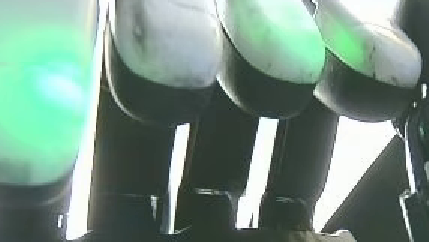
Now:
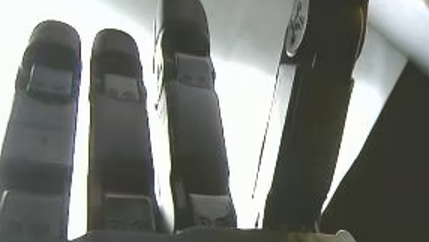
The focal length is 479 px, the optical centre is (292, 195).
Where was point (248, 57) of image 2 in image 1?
out of view
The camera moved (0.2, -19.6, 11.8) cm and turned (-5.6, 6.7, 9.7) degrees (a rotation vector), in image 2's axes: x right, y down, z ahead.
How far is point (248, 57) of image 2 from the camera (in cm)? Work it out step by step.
Same point in image 1: out of view, so can't triangulate
Estimated depth: about 39.2 cm
